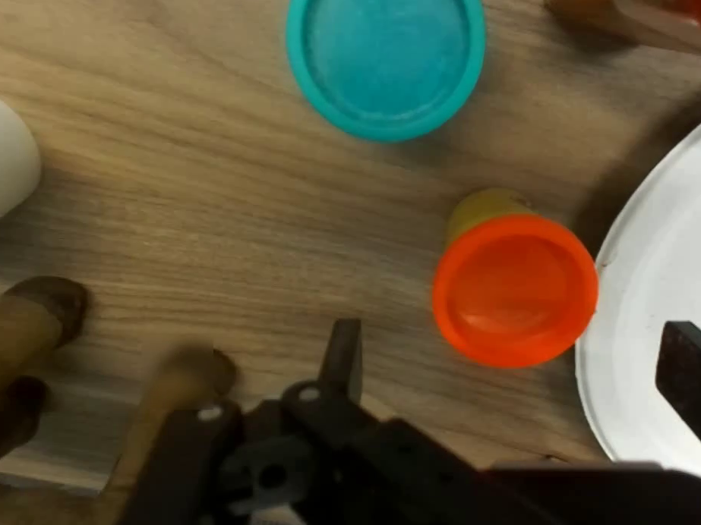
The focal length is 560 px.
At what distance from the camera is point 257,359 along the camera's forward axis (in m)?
0.253

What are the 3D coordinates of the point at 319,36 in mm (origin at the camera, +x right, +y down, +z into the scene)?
(-8, -58, 144)

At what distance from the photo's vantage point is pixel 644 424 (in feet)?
0.762

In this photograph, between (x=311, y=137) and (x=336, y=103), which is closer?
(x=336, y=103)

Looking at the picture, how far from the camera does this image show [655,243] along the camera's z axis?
0.200 metres

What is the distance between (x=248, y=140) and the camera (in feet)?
0.692

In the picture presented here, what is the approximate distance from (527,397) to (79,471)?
22.4 centimetres

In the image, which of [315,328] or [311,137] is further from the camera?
[315,328]

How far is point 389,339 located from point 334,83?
4.93 inches

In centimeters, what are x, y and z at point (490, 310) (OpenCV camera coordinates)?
(4.3, 1.5, 16.7)

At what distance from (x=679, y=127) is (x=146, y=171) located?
0.198 meters

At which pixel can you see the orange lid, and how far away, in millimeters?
(515, 289), 163 millimeters

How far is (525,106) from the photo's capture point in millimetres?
194

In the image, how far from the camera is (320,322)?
242 millimetres

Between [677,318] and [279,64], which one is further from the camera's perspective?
[677,318]

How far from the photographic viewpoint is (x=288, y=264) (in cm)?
23.1

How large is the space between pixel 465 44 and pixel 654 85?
8.9cm

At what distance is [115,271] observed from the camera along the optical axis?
9.52 inches
